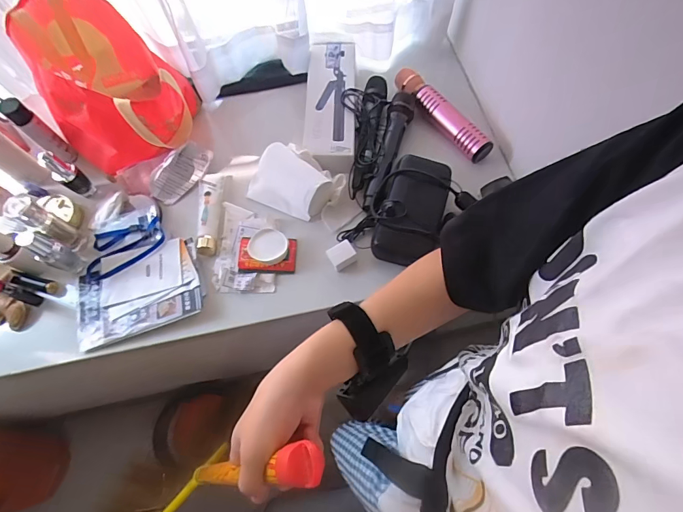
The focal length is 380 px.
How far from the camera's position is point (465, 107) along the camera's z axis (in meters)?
0.86

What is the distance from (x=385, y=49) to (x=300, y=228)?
1.509 ft

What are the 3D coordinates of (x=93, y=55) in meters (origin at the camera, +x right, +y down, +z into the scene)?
(-0.478, -0.387, 0.737)

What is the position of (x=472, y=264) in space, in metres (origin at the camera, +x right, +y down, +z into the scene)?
(0.110, 0.007, 0.321)

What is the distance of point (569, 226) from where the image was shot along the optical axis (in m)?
0.23

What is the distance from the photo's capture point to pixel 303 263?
644 mm

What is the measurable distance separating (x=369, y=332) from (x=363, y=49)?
0.71m

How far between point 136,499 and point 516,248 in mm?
987

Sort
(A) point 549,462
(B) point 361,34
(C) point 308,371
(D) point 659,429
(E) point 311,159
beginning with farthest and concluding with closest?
1. (B) point 361,34
2. (E) point 311,159
3. (C) point 308,371
4. (A) point 549,462
5. (D) point 659,429

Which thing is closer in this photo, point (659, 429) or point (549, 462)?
point (659, 429)

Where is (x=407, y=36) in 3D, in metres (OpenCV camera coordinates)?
(0.155, -0.515, 0.894)

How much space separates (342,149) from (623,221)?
535mm

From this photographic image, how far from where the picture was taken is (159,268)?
0.64m

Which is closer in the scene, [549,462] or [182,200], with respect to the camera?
[549,462]

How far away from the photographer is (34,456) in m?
1.07

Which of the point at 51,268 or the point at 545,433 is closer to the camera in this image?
the point at 545,433

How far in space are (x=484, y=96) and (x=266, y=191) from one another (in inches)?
21.06

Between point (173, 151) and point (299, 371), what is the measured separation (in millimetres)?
544

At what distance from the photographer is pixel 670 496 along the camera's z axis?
4.92 inches

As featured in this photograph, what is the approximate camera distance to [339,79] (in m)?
0.74

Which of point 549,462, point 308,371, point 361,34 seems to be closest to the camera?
point 549,462

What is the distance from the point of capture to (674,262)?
0.504 feet

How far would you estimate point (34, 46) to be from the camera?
0.65 meters
